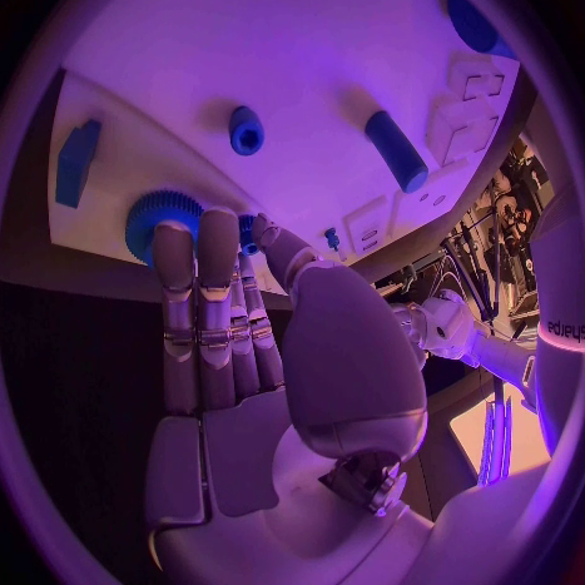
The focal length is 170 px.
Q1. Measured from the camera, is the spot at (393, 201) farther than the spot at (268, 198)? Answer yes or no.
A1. yes

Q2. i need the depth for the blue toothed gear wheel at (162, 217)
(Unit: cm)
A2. approximately 7.8 cm

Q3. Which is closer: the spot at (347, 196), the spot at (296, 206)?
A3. the spot at (296, 206)

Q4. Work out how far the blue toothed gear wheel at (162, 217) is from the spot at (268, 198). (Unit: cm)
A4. approximately 6.7 cm

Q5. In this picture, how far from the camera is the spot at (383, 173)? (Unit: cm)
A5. approximately 12.6 cm

